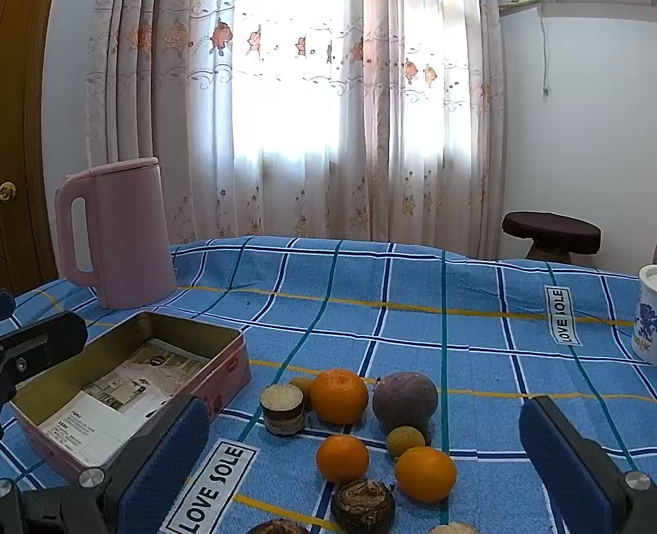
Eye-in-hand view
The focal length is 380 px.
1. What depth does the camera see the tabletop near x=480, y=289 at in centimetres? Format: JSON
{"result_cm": 45.7}
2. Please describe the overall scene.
A table covered with a blue checked cloth holds an assortment of fruit, an open rectangular tin, a pink pitcher or kettle, and part of a white mug. Dark gripper parts appear at the left and right edges. Behind the table are a brightly lit curtain, a dark stool and part of a brown door.
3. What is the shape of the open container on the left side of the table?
The open container is rectangular.
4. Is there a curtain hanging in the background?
Yes, there is.
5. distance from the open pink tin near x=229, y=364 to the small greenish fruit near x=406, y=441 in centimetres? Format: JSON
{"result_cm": 16.6}
